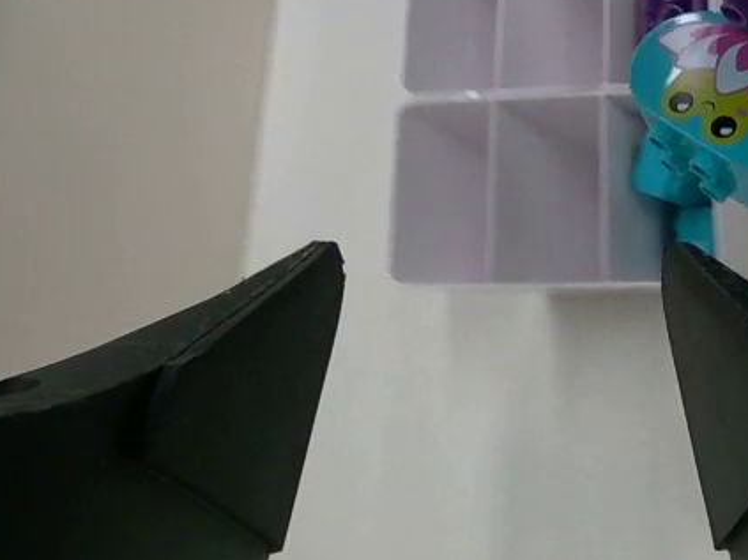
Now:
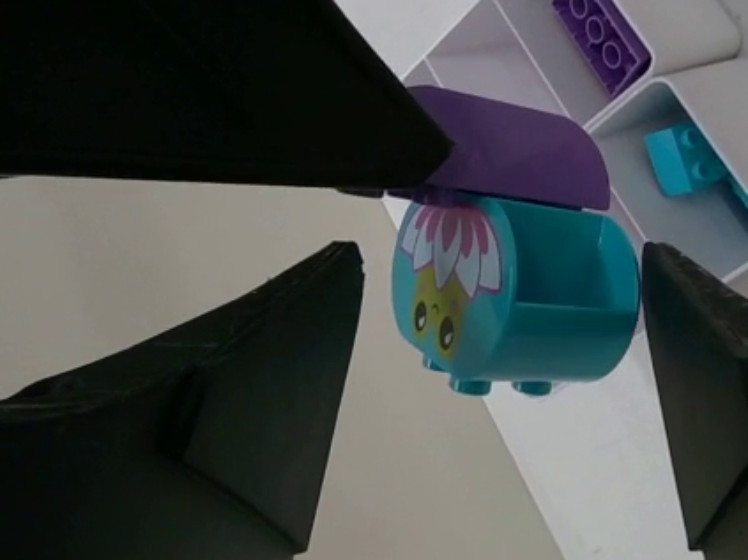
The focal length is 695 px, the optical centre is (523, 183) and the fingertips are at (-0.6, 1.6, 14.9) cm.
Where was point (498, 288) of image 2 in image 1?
out of view
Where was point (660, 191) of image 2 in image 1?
[630, 182]
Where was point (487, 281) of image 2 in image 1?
out of view
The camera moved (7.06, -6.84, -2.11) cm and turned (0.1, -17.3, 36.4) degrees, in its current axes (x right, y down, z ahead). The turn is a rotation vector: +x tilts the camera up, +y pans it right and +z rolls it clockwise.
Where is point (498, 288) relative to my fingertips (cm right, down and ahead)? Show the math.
In image 1: out of view, so can't triangulate
Depth by eye: about 13.2 cm
Right of the camera = (x - centre x) * depth / focal length = (498 - 523) * 13.2 / 695 = -0.5 cm
Down from the camera = (y - centre y) * depth / focal length = (288 - 183) * 13.2 / 695 = 2.0 cm
Offset = (right, down, depth) - fingertips = (-0.5, 2.0, 13.2) - (-0.6, 1.6, 14.9) = (0.1, 0.4, -1.7) cm
Would closing now pinch that exact spot? maybe
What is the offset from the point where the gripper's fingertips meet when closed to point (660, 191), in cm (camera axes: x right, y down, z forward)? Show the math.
In image 1: (630, 182)
Lens distortion: small
With the camera's turn undone = (630, 182) rotated by (-0.1, 17.3, -36.4) degrees = (823, 45)
Shift in x = 823 - 660 = 163 px
Pixels from centre = 823 - 523 = 300 px
Depth = (focal length * move right - pixels from centre * move ahead) / shift = (695 * 7.06 - 300 * (-2.11)) / 163 = (4906.7 - (-633)) / 163 = 5539.7 / 163 = 34.0 cm
Right of the camera = (x - centre x) * depth / focal length = (660 - 523) * 34.0 / 695 = 6.7 cm
Down from the camera = (y - centre y) * depth / focal length = (191 - 183) * 34.0 / 695 = 0.4 cm
Offset = (right, down, depth) - fingertips = (6.7, 0.4, 34.0) - (-0.6, 1.6, 14.9) = (7.3, -1.2, 19.1) cm
Would closing now pinch that exact spot? no
